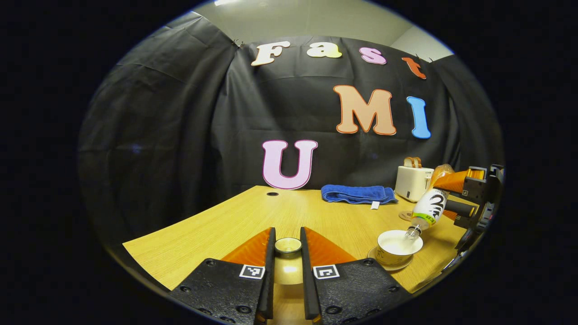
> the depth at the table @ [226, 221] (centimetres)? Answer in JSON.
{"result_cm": 30.9}
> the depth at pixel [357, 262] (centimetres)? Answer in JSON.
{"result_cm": 6.1}
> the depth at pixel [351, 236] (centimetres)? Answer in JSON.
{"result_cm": 26.1}
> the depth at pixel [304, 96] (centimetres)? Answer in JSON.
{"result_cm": 70.8}
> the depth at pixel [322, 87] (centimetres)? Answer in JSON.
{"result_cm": 67.6}
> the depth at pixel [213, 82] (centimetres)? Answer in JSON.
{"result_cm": 61.0}
